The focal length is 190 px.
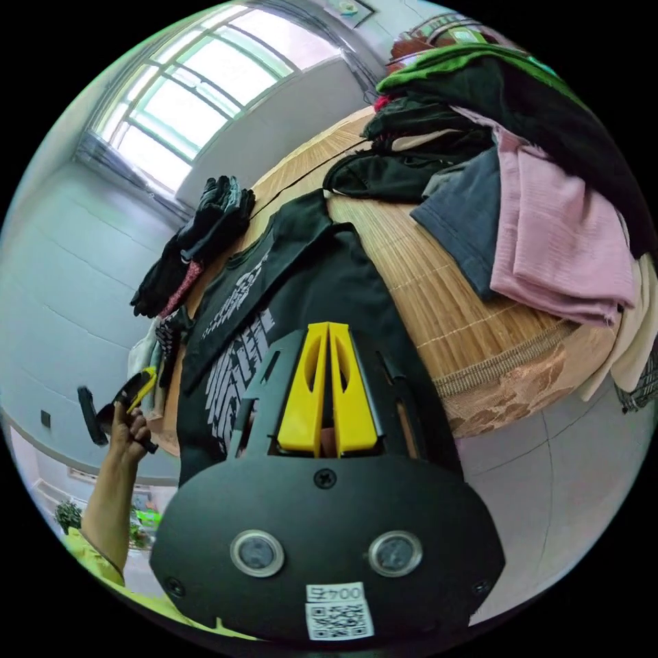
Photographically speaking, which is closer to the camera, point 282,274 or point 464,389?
point 464,389

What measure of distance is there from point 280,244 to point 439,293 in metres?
0.325

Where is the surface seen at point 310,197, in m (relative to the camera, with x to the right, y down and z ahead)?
(-0.047, -0.316, 0.371)

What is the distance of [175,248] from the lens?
680mm

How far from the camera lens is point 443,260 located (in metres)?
0.189

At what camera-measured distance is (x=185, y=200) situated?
65.46 inches

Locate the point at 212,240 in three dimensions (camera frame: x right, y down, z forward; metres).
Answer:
(-0.512, -0.411, 0.681)

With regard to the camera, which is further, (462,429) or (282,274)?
(282,274)

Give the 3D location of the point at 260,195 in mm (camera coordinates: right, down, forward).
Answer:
(-380, -755, 836)

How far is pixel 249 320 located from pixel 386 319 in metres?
0.268

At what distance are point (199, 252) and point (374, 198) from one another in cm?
80.2

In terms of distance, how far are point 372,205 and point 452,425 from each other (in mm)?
354

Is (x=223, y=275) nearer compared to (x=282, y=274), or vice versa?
(x=282, y=274)

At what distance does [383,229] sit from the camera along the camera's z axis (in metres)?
0.259

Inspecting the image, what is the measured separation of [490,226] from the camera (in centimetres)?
14.0

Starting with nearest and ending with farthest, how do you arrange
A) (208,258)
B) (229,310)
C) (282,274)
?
(282,274), (229,310), (208,258)

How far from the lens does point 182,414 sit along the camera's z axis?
39.1 centimetres

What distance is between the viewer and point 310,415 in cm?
6.9

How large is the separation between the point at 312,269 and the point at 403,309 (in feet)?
0.546

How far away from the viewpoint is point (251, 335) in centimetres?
32.8

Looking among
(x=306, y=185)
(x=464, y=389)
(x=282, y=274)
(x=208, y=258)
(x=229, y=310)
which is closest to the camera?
(x=464, y=389)

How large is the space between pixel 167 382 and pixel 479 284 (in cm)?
91.5

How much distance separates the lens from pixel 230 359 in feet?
1.118
